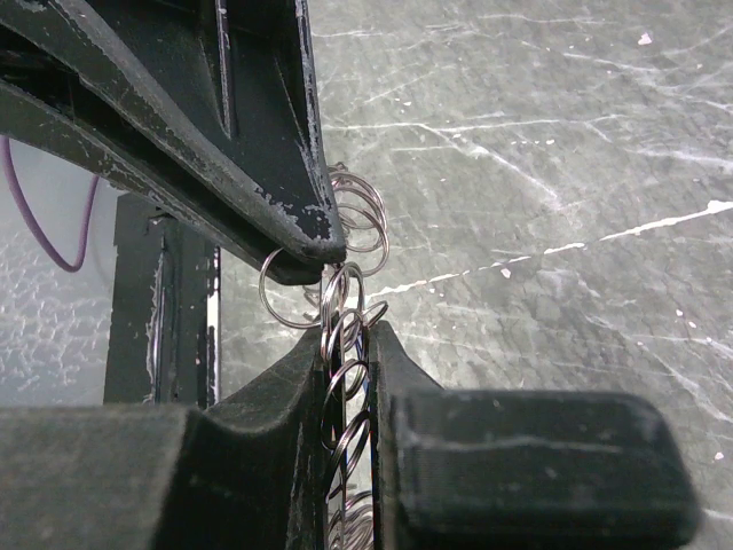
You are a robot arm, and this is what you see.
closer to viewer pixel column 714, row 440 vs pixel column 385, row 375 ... pixel column 385, row 375
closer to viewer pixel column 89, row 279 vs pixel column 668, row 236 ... pixel column 668, row 236
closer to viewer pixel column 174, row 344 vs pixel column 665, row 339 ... pixel column 665, row 339
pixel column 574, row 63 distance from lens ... 417 millimeters
